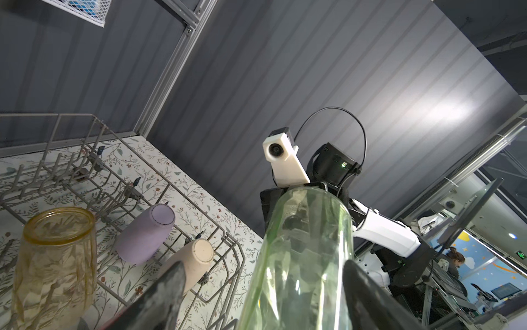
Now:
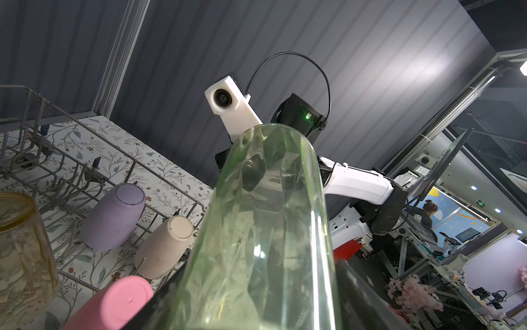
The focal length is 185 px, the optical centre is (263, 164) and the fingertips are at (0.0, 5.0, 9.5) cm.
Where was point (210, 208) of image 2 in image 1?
[259, 257]
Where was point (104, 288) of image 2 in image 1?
[129, 301]
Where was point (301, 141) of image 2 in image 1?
[340, 210]
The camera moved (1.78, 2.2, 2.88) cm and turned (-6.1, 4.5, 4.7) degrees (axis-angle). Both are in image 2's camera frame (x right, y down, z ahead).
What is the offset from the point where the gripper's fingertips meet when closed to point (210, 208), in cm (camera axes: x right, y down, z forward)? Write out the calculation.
In image 1: (259, 257)
Lens distortion: small
Corrected for the turn = (259, 257) rotated by (6.1, -4.5, -4.7) degrees = (251, 234)
Parallax in x = 251 - 210 = 41 px
Pixels from centre = 251 - 263 = -12 px
Depth = (focal length · move right - pixels from centre · move ahead) / parallax = (185 · 1.78 - (-12) · 2.88) / 41 = (329.3 - (-34.56)) / 41 = 363.86 / 41 = 8.9 cm
Right of the camera = (x - centre x) · depth / focal length = (210 - 263) · 8.9 / 185 = -2.5 cm
Down from the camera = (y - centre y) · depth / focal length = (208 - 164) · 8.9 / 185 = 2.1 cm
Offset = (right, down, depth) - fingertips = (-2.5, 2.1, 8.9) - (0.0, 5.0, 9.5) = (-2.5, -2.9, -0.6) cm
Between the fingers? no
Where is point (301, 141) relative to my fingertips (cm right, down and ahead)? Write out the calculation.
In image 1: (340, 210)
Lens distortion: small, but non-square pixels can throw off triangulation
Estimated depth ≈ 11.9 cm
Right of the camera = (x - centre x) · depth / focal length = (301 - 263) · 11.9 / 185 = 2.4 cm
Down from the camera = (y - centre y) · depth / focal length = (141 - 164) · 11.9 / 185 = -1.5 cm
Offset = (right, down, depth) - fingertips = (2.4, -1.5, 11.9) - (0.0, 5.0, 9.5) = (2.4, -6.5, 2.4) cm
Between the fingers? no
